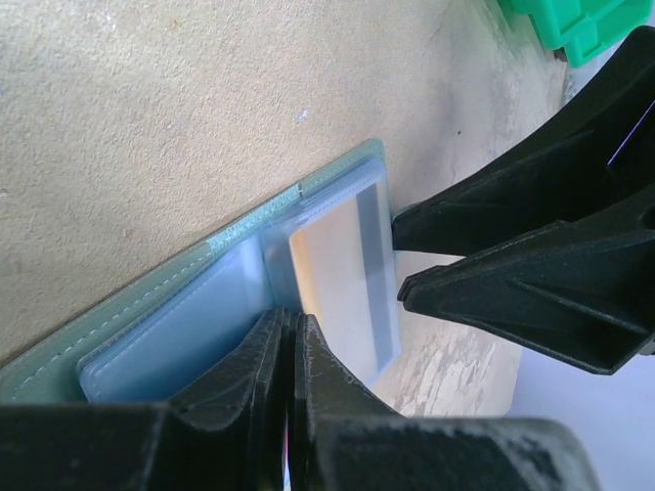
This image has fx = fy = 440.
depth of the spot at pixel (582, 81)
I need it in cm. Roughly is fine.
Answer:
55 cm.
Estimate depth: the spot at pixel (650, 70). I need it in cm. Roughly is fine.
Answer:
16 cm.
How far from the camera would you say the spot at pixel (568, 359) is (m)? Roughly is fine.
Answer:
0.17 m.
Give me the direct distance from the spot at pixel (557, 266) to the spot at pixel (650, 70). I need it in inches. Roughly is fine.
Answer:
3 in.
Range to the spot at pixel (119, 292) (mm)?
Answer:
104 mm.
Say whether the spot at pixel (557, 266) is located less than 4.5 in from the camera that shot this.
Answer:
No.
